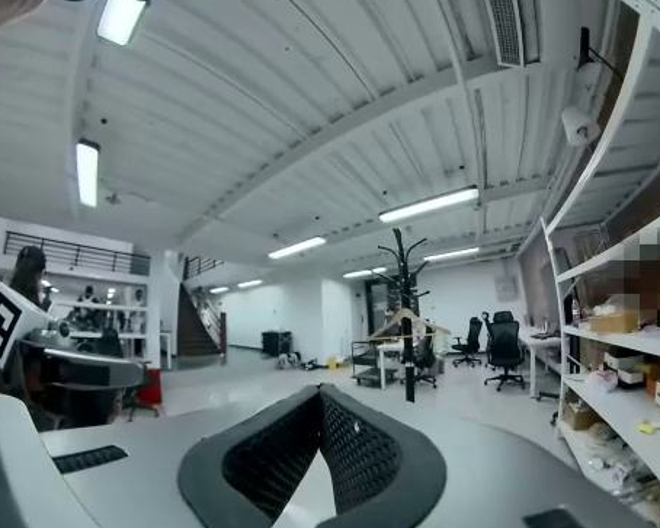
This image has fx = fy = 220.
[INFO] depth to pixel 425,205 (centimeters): 247
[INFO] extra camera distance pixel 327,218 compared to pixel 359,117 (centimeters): 206
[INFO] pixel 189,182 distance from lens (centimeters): 236
